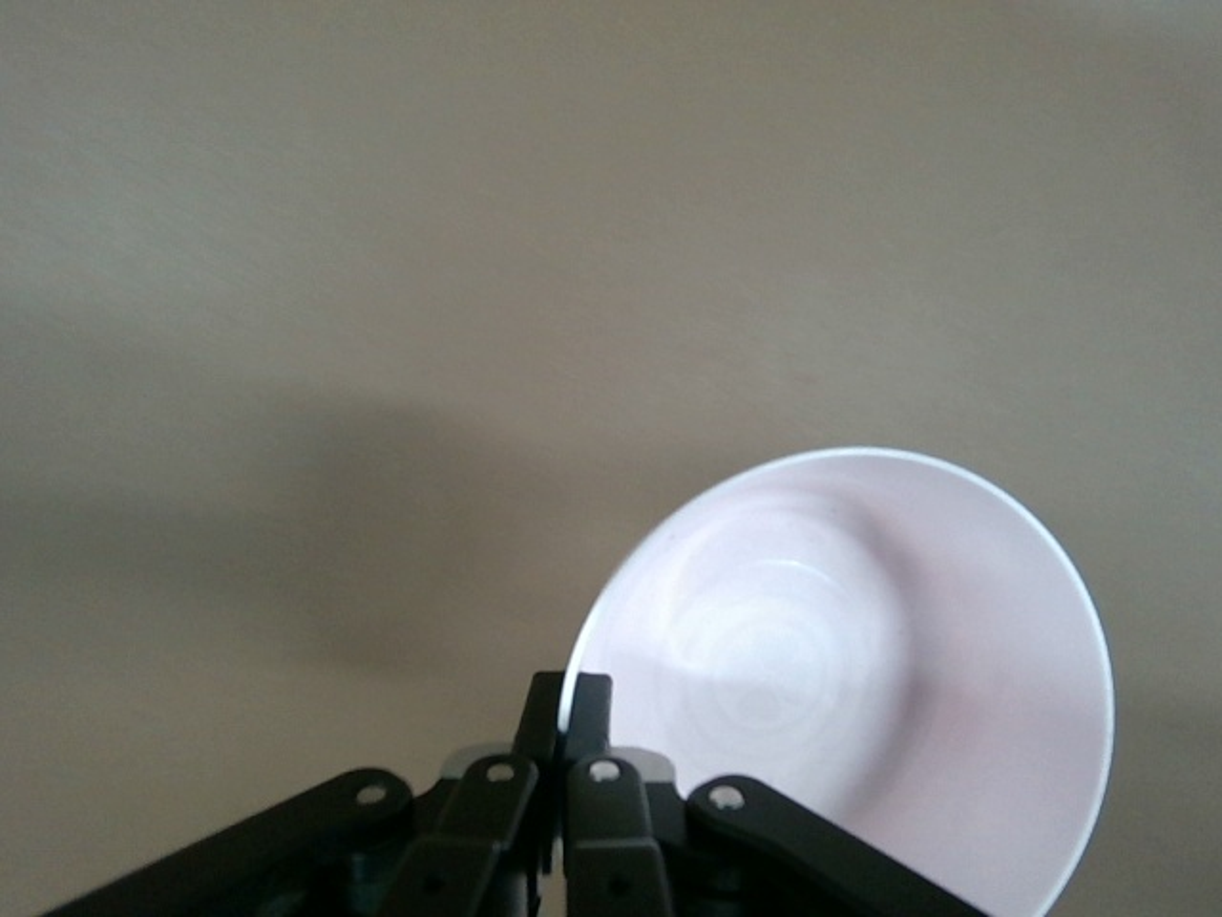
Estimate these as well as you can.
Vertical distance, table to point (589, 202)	0.0 cm
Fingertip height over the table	19.2 cm
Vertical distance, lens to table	34.5 cm
